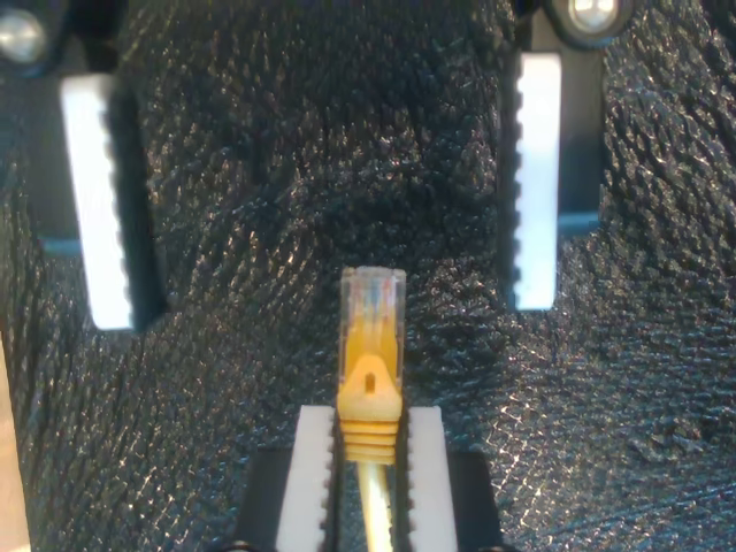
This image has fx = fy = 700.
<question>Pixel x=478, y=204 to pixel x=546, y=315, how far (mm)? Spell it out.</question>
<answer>Seventy-one millimetres.</answer>
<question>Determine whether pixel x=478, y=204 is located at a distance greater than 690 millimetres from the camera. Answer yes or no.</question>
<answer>No.</answer>
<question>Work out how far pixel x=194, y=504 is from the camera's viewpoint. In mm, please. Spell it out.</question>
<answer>Three hundred eighty-eight millimetres.</answer>
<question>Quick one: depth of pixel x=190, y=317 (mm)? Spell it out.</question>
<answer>Three hundred ninety-nine millimetres.</answer>
